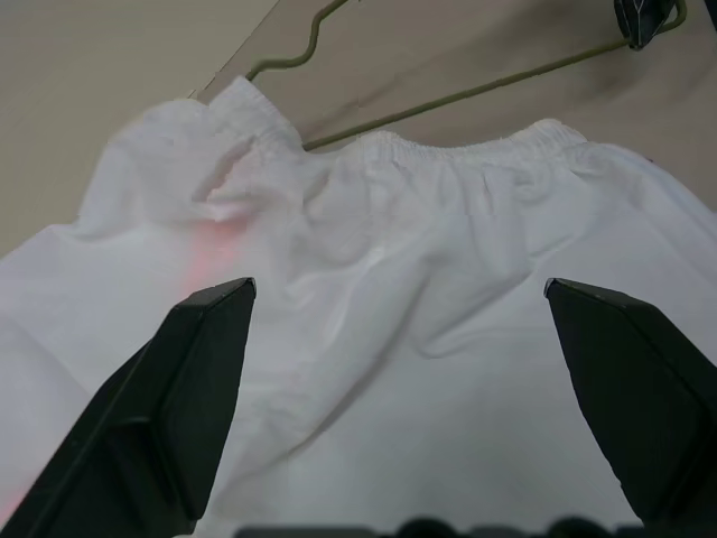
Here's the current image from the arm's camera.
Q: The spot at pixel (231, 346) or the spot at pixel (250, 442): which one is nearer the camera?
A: spot at pixel (231, 346)
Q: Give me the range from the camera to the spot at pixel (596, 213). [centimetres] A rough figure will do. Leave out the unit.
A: 22
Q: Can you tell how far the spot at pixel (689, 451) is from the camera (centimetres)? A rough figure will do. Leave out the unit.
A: 6
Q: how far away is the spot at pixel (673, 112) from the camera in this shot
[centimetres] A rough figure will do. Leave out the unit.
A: 26
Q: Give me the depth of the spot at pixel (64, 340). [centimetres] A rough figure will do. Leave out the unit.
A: 22
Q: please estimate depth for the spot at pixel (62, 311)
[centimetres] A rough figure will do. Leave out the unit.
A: 23
